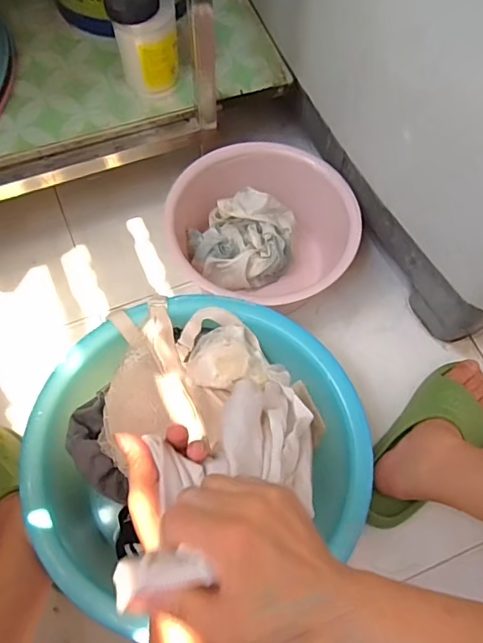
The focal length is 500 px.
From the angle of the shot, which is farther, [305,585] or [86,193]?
[86,193]

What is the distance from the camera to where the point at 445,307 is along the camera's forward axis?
2.198ft

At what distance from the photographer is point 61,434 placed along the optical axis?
22.26 inches

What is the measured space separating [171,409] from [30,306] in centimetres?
33.7

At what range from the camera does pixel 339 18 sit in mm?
606

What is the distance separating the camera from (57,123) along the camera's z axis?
0.710 meters

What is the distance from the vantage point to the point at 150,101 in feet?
2.385

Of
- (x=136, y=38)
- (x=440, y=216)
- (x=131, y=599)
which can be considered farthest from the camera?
(x=136, y=38)

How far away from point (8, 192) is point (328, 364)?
0.597 m

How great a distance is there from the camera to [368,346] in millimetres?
758

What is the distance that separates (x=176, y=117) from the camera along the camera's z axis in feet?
2.422

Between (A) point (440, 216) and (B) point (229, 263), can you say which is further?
(B) point (229, 263)

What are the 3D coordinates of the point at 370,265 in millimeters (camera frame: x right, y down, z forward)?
(199, -86, 790)

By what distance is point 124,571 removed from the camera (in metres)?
0.259

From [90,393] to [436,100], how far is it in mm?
497

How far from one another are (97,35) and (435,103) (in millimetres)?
528

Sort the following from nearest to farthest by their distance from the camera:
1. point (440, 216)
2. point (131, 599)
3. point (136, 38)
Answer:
1. point (131, 599)
2. point (440, 216)
3. point (136, 38)

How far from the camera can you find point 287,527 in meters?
0.280

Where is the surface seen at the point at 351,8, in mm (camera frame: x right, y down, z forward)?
(120, -342, 580)

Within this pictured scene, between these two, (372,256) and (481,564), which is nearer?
(481,564)

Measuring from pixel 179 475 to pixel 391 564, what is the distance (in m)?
0.415

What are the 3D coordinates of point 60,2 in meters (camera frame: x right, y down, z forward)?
(-0.270, -0.473, 0.775)

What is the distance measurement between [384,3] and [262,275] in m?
0.352
